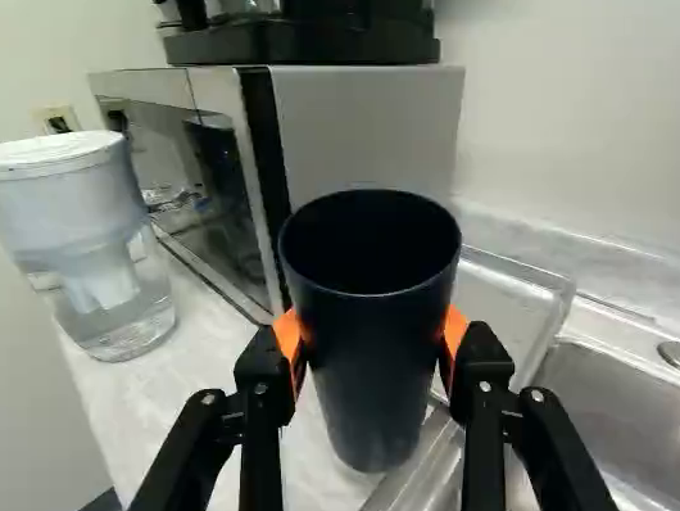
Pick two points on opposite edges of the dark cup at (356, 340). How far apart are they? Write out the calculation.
True size ~ 16.0 cm
Edge pixels: (342, 460), (376, 189)
Apparent size = sqrt((376 - 342)**2 + (460 - 189)**2) = 273 px
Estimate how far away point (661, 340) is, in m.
0.406
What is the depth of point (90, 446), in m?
0.837
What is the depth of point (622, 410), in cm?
39.8
